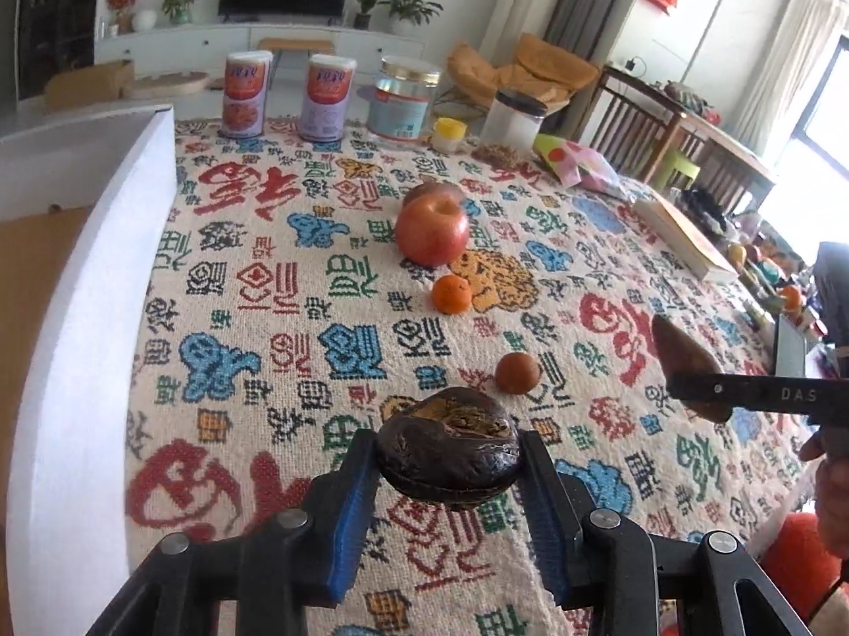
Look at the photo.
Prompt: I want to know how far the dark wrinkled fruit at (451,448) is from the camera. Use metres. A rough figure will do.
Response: I'd say 0.10 metres.

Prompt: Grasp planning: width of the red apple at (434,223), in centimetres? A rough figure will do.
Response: I'd put it at 7 centimetres.

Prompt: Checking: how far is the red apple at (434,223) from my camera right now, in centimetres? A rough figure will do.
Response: Maybe 34 centimetres.

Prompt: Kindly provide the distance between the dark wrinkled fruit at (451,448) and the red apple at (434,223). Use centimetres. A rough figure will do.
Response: I'd say 27 centimetres.

